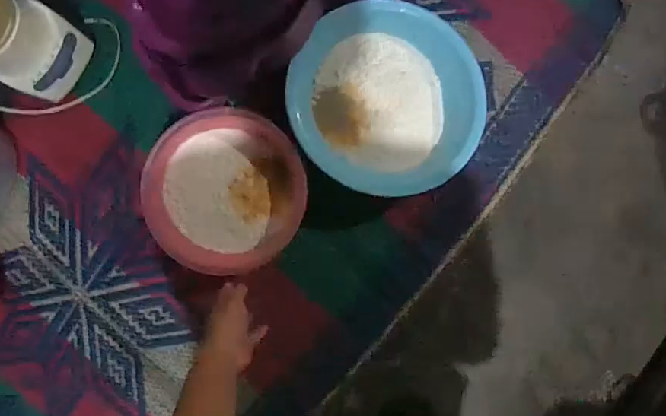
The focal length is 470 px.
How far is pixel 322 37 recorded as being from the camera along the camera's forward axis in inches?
26.95

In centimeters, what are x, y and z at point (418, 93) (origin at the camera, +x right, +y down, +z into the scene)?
(13.5, -18.0, 71.5)

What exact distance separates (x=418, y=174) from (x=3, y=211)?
0.743 meters

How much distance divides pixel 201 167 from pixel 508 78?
1.788 feet

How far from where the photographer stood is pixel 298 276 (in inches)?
29.30

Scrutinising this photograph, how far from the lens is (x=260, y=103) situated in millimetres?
667

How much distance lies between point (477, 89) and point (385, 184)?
204 mm

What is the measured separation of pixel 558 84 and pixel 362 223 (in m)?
0.449

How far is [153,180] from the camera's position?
2.239 ft

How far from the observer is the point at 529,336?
0.803 metres

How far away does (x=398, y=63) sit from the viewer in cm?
70.9

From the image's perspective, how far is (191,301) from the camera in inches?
30.16

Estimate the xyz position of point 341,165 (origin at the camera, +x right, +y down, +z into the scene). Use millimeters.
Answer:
(12, -63, 695)

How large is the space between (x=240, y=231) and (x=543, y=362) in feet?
2.036

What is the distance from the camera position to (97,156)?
0.752 metres

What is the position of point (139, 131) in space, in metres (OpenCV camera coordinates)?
(-0.332, -0.137, 0.758)

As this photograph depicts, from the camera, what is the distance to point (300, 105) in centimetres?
67.1

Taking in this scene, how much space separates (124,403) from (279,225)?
0.448 m
